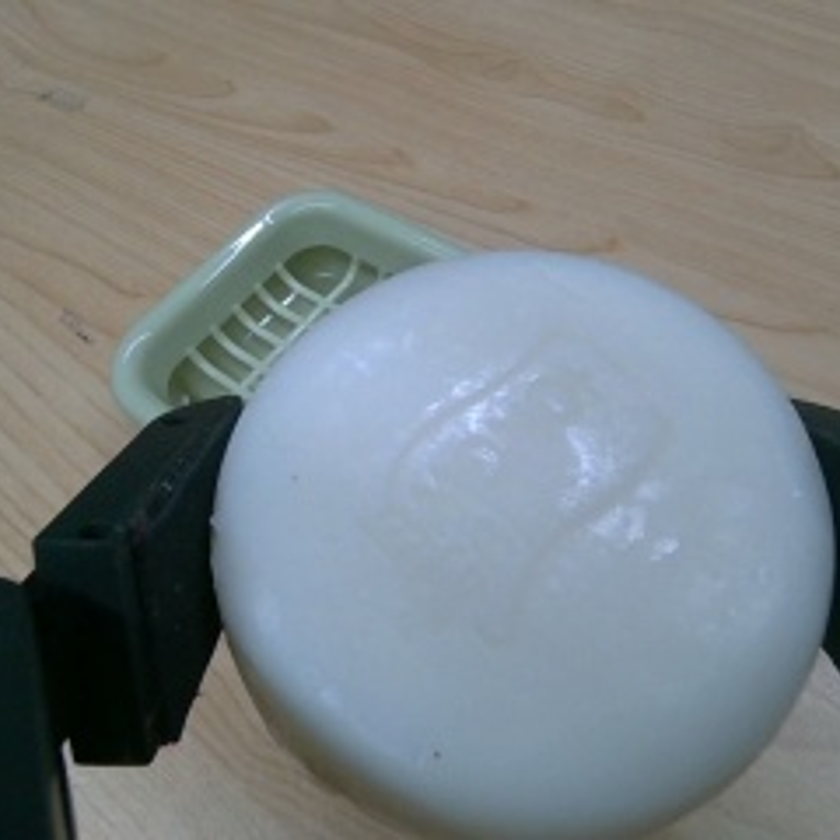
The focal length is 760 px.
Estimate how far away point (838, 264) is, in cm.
22.3
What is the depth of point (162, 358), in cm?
19.6
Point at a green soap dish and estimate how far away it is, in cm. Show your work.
Location: (323, 243)
Opposite edges: (116, 398), (386, 215)
Span in pixels = √((386 − 116)² + (398 − 215)²) = 326 px
Physical span ≈ 8.5 cm
Depth = focal length × physical span / span in pixels = 760 × 8.5 / 326 = 19.8 cm
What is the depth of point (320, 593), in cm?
7.1
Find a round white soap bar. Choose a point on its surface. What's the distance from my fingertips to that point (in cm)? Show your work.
Where the fingertips would meet: pixel (499, 464), depth ≈ 11.2 cm
Round white soap bar: pixel (526, 526), depth ≈ 7.1 cm
Forward = object depth − fingertip depth = 7.1 − 11.2 = -4.1 cm
Right of the fingertips ≈ -0.1 cm
Down from the fingertips ≈ 0.3 cm
Straight-line distance = √(forward² + right² + down²) = √((-4.1)² + (-0.1)² + 0.3²) = 4.1 cm
